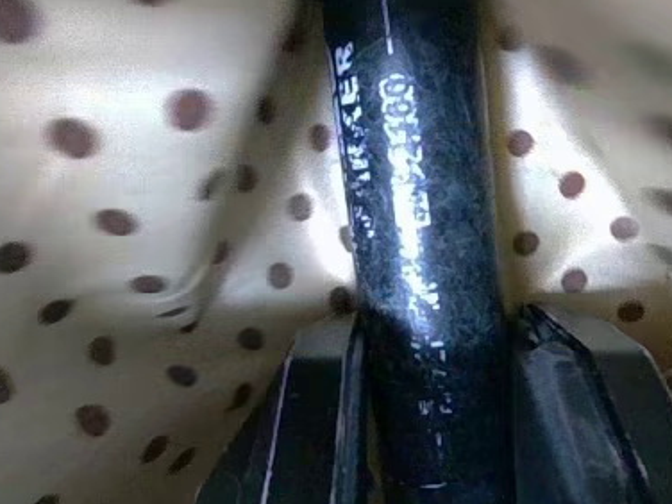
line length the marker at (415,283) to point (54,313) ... 1.7 inches
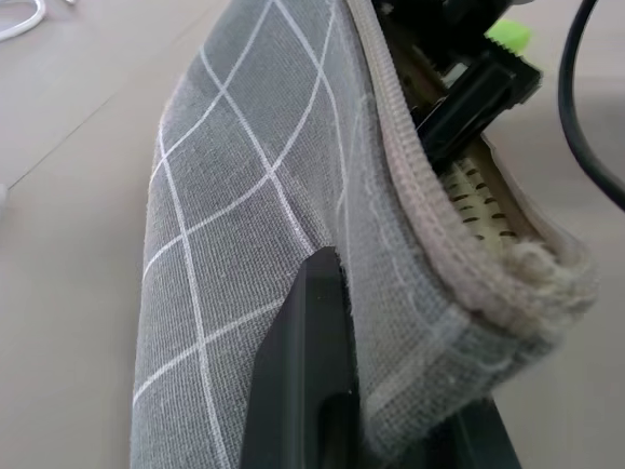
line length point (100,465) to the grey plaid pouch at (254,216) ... 3.0 inches
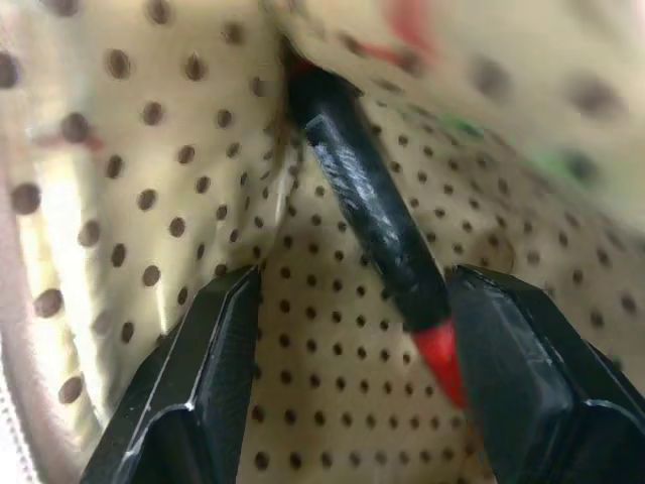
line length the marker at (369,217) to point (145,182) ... 2.5 inches
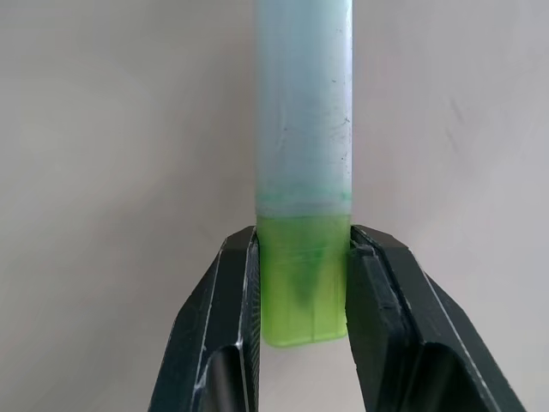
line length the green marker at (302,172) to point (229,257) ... 1.1 inches
